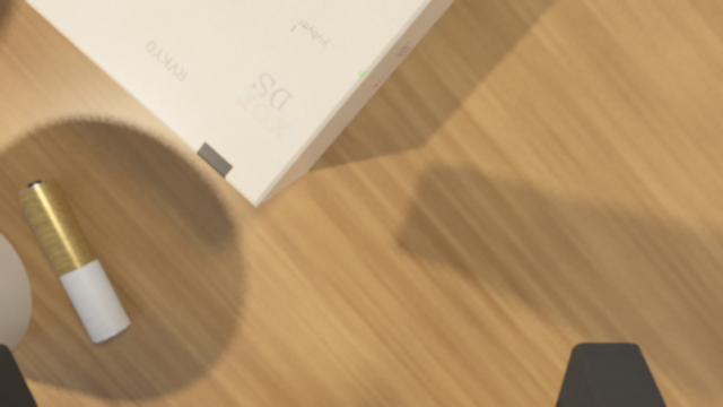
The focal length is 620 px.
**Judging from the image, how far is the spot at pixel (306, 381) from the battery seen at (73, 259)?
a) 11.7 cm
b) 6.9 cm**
b

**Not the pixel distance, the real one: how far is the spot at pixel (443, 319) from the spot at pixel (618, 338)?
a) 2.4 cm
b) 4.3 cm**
b

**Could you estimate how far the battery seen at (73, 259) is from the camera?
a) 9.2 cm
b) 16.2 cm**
b

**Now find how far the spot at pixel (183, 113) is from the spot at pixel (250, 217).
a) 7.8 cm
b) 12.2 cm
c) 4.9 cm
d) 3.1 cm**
c

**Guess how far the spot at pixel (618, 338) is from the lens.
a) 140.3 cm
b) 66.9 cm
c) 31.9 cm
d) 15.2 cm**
d

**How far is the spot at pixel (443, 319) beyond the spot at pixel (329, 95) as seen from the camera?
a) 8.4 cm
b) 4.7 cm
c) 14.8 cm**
b

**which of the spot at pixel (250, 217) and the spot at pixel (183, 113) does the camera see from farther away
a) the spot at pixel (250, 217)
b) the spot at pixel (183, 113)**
a

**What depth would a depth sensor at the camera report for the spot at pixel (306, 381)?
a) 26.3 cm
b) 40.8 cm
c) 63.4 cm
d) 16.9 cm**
d

